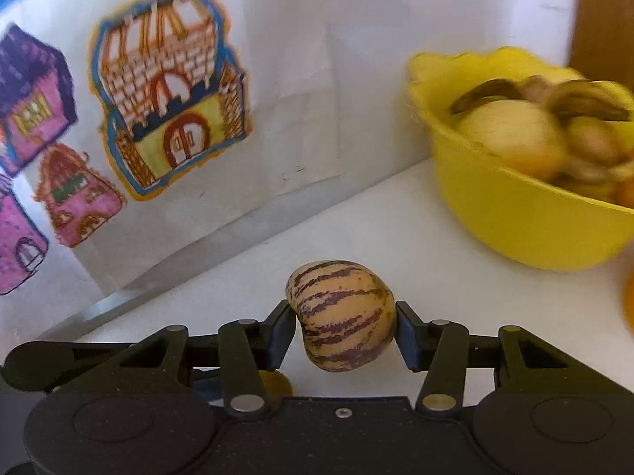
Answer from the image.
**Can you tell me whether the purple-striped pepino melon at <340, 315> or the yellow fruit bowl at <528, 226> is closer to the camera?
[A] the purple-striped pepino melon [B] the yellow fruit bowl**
[A]

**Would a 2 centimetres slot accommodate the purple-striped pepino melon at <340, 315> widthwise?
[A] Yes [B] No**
[B]

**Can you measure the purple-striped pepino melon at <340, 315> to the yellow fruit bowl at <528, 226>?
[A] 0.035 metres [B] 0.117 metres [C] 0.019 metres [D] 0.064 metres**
[B]

